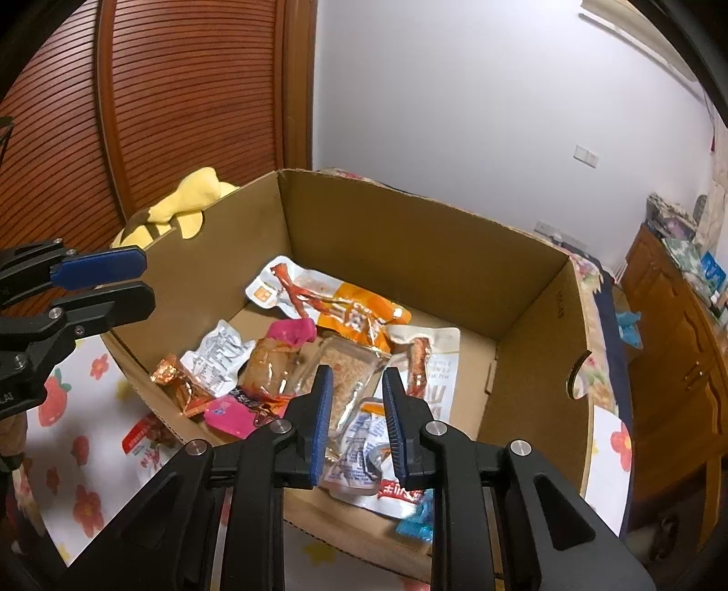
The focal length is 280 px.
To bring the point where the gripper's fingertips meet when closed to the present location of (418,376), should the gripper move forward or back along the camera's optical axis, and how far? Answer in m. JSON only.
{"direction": "forward", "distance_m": 0.094}

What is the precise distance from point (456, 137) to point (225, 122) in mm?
1402

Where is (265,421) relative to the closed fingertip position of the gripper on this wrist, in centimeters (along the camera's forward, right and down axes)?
(4.6, -6.5, 4.7)

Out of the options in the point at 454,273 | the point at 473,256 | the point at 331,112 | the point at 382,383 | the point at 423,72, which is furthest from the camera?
the point at 331,112

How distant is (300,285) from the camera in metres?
0.297

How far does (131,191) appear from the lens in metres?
0.558

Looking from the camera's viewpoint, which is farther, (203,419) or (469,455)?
(203,419)

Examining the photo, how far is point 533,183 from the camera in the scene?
56.53 inches

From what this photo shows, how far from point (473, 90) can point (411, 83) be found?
0.404 meters

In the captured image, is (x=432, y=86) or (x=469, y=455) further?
(x=432, y=86)

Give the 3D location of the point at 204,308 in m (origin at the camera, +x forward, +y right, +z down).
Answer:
(0.243, -0.147, 0.007)

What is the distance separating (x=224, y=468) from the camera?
0.061 metres

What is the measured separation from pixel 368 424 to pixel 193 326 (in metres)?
0.183

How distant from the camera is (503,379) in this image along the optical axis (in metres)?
0.217

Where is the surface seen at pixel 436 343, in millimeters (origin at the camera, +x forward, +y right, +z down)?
(244, 72, 38)

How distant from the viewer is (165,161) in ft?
2.037

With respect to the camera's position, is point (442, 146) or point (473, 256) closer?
point (473, 256)

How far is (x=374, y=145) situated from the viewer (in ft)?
5.944

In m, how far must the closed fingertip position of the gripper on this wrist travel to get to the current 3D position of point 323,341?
0.139

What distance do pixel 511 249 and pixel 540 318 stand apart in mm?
63

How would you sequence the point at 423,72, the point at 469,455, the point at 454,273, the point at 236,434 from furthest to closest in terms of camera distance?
the point at 423,72 → the point at 454,273 → the point at 236,434 → the point at 469,455

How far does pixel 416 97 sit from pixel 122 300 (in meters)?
1.954

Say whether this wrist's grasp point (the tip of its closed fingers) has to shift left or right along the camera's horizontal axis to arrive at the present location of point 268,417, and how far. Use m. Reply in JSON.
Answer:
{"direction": "left", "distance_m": 0.064}

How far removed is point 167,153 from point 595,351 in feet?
4.675

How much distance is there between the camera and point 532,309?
22.0 centimetres

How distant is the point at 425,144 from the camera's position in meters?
1.642

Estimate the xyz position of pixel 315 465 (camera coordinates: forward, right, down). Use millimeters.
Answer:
(69, -12, 46)
